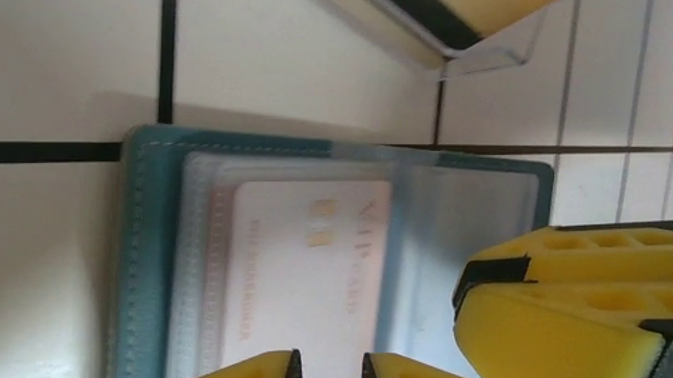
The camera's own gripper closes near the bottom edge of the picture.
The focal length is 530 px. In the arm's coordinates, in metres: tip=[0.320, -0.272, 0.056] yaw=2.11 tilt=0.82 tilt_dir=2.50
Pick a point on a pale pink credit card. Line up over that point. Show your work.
Pale pink credit card: at (299, 262)
Spot straight below the gripper: (224, 318)
Gap right in the image ~ 0.022 m
Gap up in the image ~ 0.009 m
Image right, in the arm's axes = (cos(yaw), sin(yaw)) = (cos(2.11), sin(2.11)) = (-0.513, 0.858)
Image up, in the arm's axes = (-sin(yaw), cos(yaw)) = (-0.858, -0.513)
Move = gap right * image right + gap up * image up = 0.022 * (-0.513, 0.858) + 0.009 * (-0.858, -0.513) = (-0.019, 0.014) m
Goal = tip + move = (0.320, -0.272) + (-0.019, 0.014) = (0.301, -0.258) m
Distance to move = sqrt((-0.019)**2 + 0.014**2) = 0.024 m
Lined up already (within 0.02 m)? 0.024 >= 0.02, so no
